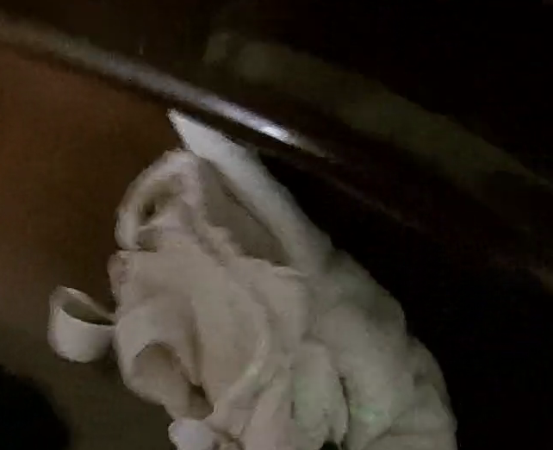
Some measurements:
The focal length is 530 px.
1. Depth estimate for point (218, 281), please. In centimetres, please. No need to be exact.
12 cm
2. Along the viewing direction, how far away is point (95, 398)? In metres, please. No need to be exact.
0.16 m
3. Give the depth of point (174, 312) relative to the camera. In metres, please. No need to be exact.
0.11 m
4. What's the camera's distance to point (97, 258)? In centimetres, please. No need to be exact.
18 cm
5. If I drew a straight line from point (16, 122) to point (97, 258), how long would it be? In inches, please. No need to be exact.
3 in
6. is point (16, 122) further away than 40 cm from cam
no
